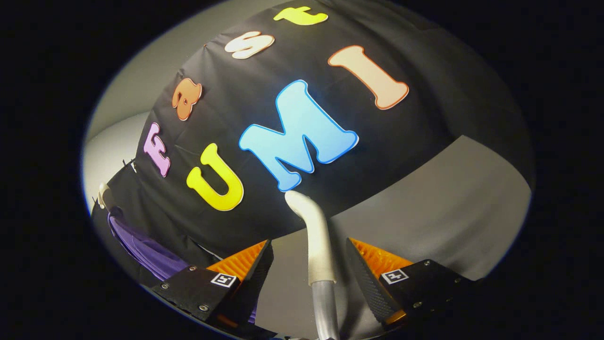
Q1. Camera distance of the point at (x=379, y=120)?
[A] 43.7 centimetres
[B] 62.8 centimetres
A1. [A] 43.7 centimetres

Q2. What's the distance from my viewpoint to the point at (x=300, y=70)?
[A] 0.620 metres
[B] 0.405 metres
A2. [B] 0.405 metres

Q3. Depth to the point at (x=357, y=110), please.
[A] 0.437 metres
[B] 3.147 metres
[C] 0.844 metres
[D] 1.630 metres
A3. [A] 0.437 metres

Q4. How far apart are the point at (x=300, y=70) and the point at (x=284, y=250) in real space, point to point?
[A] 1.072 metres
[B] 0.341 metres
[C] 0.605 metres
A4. [C] 0.605 metres

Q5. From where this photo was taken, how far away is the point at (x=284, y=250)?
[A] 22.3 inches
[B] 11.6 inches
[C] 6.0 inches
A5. [B] 11.6 inches

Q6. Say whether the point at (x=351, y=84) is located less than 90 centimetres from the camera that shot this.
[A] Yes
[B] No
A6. [A] Yes

